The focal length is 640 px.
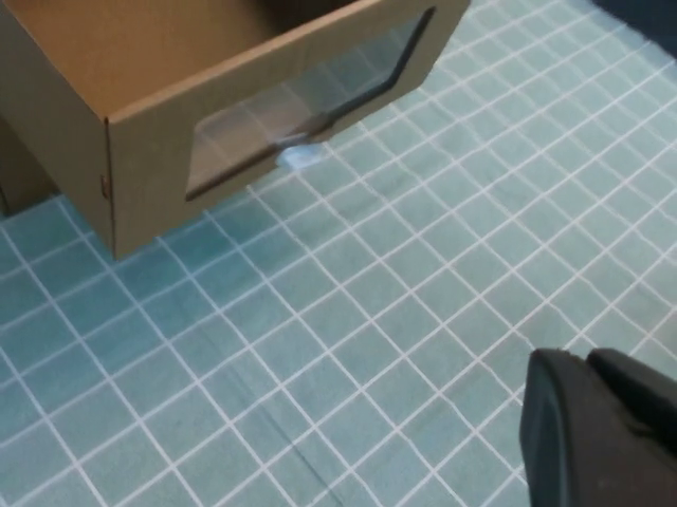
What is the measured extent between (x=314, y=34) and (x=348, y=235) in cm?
25.0

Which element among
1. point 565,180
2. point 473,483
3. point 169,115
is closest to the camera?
point 169,115

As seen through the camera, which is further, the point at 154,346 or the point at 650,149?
the point at 650,149

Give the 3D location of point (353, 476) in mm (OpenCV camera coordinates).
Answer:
(9, 153, 454)

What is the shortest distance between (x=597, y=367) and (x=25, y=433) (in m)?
0.437

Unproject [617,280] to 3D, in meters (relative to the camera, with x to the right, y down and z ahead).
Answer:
(0.247, 0.019, 0.579)

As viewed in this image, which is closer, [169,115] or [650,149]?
[169,115]

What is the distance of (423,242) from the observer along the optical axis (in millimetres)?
575

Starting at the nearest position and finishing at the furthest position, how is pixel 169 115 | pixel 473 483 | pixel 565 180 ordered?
1. pixel 169 115
2. pixel 473 483
3. pixel 565 180

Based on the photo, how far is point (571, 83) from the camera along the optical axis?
724mm

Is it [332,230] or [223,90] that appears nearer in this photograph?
[223,90]

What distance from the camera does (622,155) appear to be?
0.670m

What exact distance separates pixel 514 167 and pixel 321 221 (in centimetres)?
21.0

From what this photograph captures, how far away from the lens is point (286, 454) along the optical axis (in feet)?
1.497

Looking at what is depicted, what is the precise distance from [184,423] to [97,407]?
62 mm

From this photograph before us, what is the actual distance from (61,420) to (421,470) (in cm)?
25.5

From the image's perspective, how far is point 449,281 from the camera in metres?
0.555

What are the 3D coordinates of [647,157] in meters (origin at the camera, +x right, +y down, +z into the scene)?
(0.318, -0.106, 0.674)

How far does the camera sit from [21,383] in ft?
1.518

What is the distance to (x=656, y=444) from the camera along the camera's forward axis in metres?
0.085

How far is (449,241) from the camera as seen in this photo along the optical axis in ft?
1.902

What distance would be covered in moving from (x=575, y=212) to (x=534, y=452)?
54.8cm

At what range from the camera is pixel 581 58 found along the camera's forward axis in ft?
2.464
